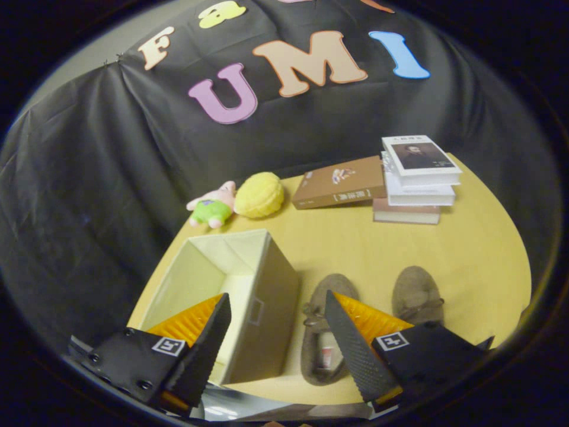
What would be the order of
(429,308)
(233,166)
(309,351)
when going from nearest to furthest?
(429,308)
(309,351)
(233,166)

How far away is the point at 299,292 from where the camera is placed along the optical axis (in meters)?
0.361

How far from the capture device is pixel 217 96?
2.315 feet

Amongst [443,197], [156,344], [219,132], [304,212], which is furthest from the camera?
[219,132]

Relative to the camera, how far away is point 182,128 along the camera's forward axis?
0.831 metres

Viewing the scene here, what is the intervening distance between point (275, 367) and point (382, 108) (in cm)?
97.1

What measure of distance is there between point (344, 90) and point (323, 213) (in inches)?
23.06

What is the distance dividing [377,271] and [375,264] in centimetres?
2.0

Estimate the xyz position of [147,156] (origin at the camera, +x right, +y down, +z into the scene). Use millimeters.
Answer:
(-722, -356, 810)

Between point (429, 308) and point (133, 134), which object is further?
point (133, 134)

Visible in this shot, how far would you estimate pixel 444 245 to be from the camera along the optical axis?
12.04 inches

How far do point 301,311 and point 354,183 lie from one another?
1.241ft

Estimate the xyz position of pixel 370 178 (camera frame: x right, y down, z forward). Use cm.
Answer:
(22.7, -10.8, 47.4)

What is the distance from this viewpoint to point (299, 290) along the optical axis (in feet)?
1.193

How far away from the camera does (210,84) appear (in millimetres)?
657

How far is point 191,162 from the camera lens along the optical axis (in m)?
0.952

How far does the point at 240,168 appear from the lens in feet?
3.144

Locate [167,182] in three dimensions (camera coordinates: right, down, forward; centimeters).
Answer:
(-65.1, -20.7, 93.8)

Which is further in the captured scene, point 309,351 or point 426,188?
point 426,188

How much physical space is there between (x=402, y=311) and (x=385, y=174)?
393 mm

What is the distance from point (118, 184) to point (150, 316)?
2.712 ft

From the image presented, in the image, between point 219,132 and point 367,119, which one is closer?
point 367,119

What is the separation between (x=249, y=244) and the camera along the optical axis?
0.318 meters
